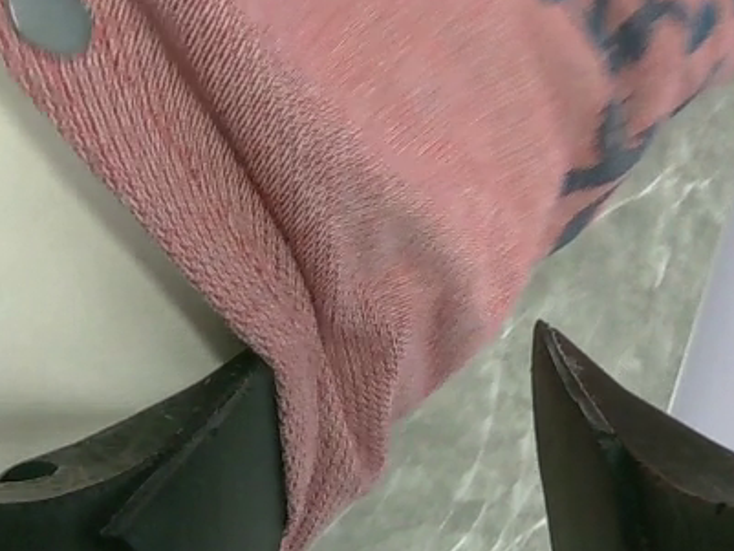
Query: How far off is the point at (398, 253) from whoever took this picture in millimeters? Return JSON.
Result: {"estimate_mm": 171}
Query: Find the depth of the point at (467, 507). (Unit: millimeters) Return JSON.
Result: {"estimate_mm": 314}
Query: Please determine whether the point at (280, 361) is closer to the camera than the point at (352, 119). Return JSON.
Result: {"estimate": true}
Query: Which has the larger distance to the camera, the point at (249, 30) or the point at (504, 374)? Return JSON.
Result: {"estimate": "point at (504, 374)"}
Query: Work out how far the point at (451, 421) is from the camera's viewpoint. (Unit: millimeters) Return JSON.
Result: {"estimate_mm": 306}
